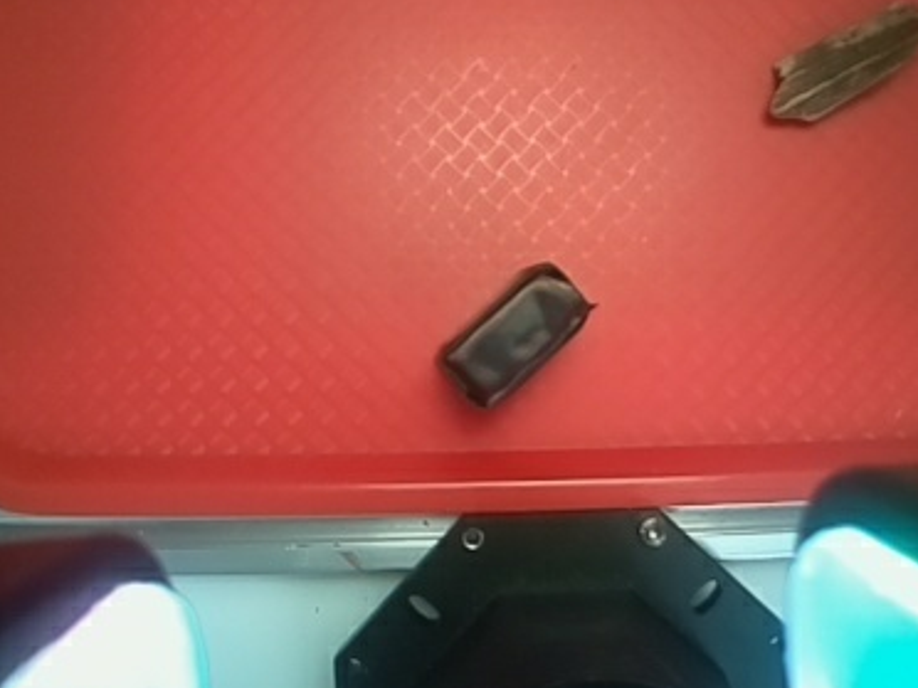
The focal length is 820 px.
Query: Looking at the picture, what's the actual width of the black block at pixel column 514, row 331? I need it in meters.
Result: approx. 0.023 meters
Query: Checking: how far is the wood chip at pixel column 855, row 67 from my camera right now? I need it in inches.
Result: approx. 11.2 inches
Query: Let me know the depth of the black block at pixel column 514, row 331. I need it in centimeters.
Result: approx. 24.0 centimeters
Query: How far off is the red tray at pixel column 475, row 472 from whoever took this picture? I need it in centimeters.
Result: approx. 27.3 centimeters
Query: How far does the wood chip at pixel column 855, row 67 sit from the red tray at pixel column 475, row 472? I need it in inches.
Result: approx. 7.6 inches
